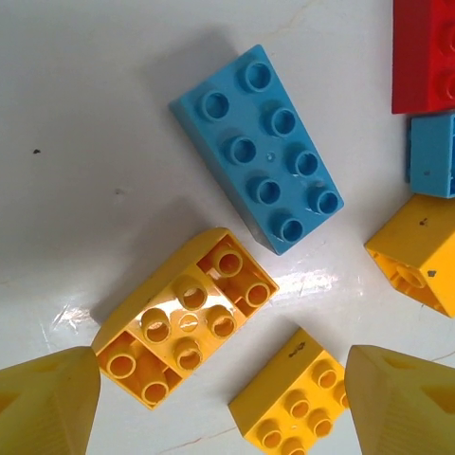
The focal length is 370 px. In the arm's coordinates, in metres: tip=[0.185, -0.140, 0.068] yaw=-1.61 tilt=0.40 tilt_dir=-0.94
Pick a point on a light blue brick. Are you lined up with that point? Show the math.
Light blue brick: pixel (258, 147)
Spot straight below the gripper: (189, 312)
Gap right in the image ~ 0.025 m
Gap up in the image ~ 0.054 m
Image right, in the arm's axes = (cos(yaw), sin(yaw)) = (cos(-1.61), sin(-1.61)) = (-0.039, -0.999)
Image up, in the arm's axes = (-sin(yaw), cos(yaw)) = (0.999, -0.039)
Move = gap right * image right + gap up * image up = 0.025 * (-0.039, -0.999) + 0.054 * (0.999, -0.039) = (0.053, -0.027) m
Target = tip + move = (0.185, -0.140) + (0.053, -0.027) = (0.238, -0.167) m
Distance to move = sqrt(0.053**2 + (-0.027)**2) = 0.059 m
Lined up (within 0.02 m)? 0.059 >= 0.02, so no
